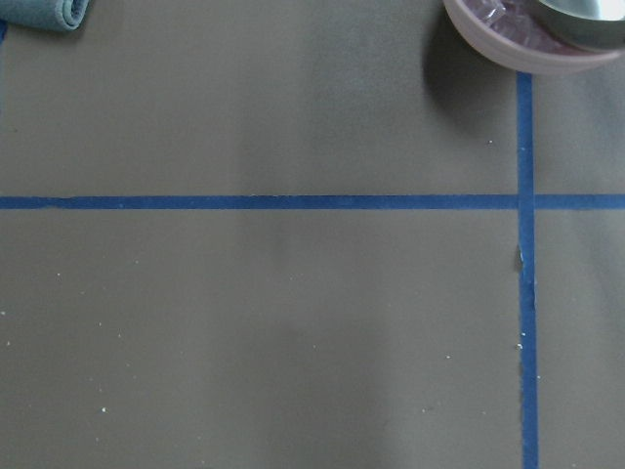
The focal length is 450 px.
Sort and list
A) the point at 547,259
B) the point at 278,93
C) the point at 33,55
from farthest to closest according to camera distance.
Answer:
the point at 33,55
the point at 278,93
the point at 547,259

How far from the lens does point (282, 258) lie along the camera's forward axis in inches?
12.60

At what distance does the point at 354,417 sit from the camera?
0.31 meters

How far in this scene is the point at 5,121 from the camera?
355mm

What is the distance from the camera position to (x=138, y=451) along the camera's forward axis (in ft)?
1.06

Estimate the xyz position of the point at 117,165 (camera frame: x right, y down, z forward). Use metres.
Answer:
(-0.148, -0.051, 0.341)

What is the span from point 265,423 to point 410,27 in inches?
11.65

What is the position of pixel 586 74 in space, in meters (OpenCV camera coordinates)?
(0.183, -0.106, 0.302)

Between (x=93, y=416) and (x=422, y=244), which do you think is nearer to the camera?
(x=422, y=244)

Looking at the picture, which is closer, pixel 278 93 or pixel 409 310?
pixel 409 310

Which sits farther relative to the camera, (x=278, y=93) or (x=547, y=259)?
(x=278, y=93)

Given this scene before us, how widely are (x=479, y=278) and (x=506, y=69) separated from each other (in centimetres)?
14.4

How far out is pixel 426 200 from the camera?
12.19 inches

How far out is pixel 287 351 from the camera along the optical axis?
315 millimetres

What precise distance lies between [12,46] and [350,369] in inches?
14.31

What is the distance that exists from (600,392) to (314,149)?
246 millimetres

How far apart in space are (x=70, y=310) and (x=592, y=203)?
376 millimetres

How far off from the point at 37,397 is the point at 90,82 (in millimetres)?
242

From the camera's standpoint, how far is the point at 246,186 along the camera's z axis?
12.86 inches

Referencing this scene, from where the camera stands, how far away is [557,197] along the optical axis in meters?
0.30

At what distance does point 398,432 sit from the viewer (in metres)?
0.30

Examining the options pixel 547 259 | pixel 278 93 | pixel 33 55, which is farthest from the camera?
pixel 33 55

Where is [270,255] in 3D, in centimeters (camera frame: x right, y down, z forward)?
(-3.0, 1.6, 32.1)
